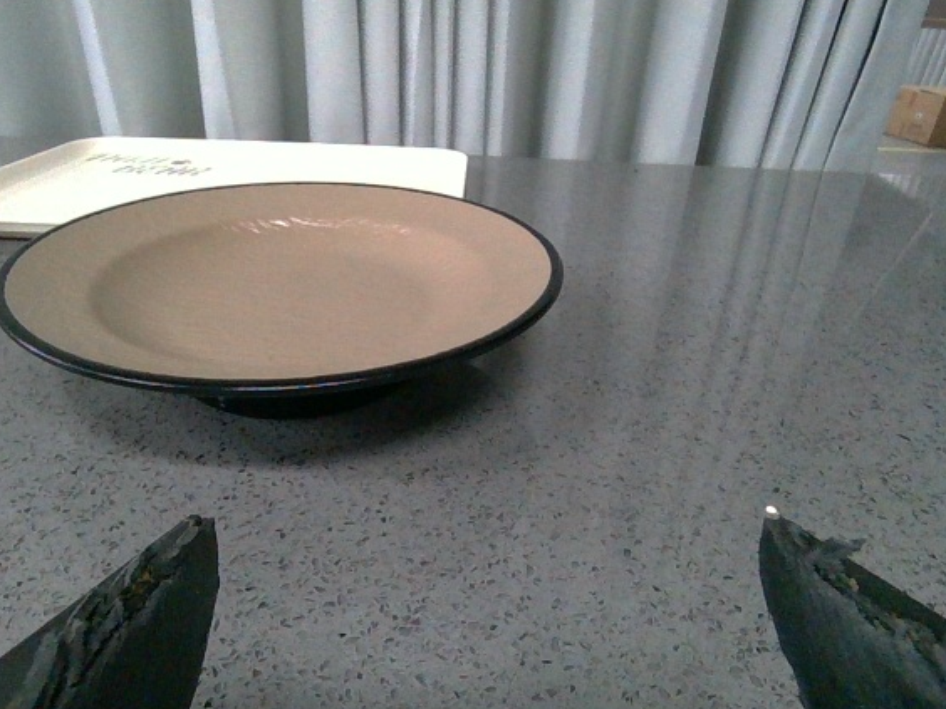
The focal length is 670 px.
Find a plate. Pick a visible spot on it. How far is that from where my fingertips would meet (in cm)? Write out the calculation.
Where the fingertips would meet: at (472, 536), depth: about 10.0 cm
Plate: at (235, 295), depth: about 31.1 cm
Forward = object depth - fingertip depth = 31.1 - 10.0 = 21.1 cm
Right of the fingertips: about -9.4 cm
Down from the fingertips: about -6.5 cm
Straight-line distance = sqrt(forward^2 + right^2 + down^2) = sqrt(21.1^2 + (-9.4)^2 + (-6.5)^2) = 24.0 cm
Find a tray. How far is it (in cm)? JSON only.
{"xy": [22, 198], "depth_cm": 52.5}
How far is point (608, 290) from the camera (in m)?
0.386
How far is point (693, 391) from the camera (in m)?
0.288
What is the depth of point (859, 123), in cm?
65.0
